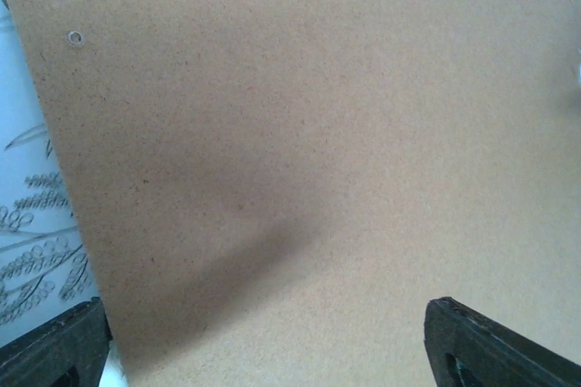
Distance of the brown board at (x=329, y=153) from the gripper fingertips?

Approximately 6.6 cm.

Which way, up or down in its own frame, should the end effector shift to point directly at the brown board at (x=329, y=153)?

Up.

